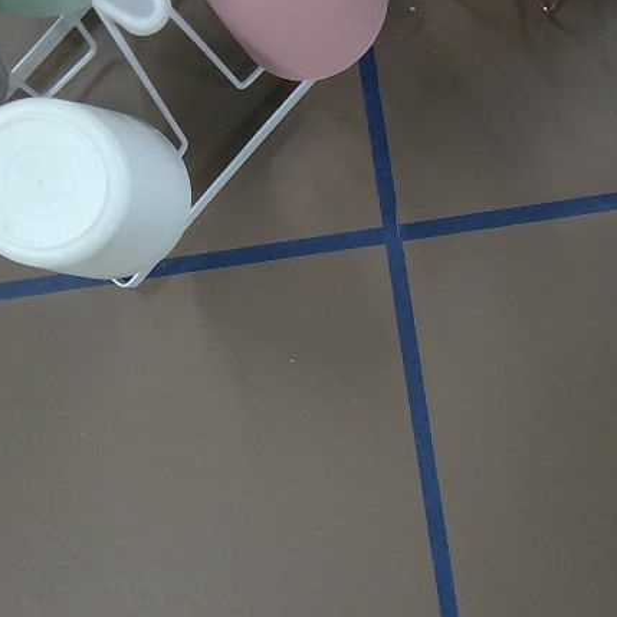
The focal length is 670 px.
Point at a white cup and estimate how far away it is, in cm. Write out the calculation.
Location: (72, 187)
Opposite edges: (55, 271), (91, 106)
Size in the image = √((91 − 55)² + (271 − 106)²) = 169 px
Real size ≈ 5.9 cm
Distance from the camera = focal length × real size / size in the image = 670 × 5.9 / 169 = 23.4 cm
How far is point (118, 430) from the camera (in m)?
0.378
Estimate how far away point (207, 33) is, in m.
0.383
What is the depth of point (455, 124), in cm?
37.8
